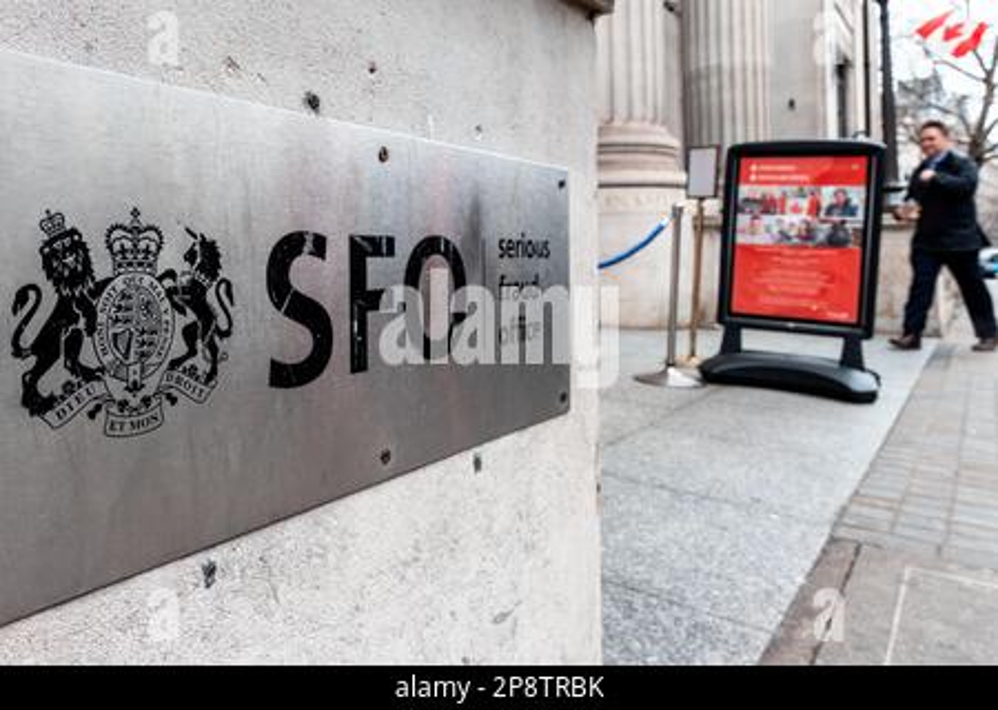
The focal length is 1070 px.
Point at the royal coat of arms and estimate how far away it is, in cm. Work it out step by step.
Location: (123, 329)
Edges: (23, 389), (220, 269)
Span in the image = sqrt((220 - 23)**2 + (389 - 269)**2) = 231 px
Real span ~ 20.0 cm
Distance from the camera = focal length * real span / span in the image = 1070 * 20.0 / 231 = 92.6 cm
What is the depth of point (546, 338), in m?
1.31
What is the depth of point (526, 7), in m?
1.26
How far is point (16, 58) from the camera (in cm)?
88.2
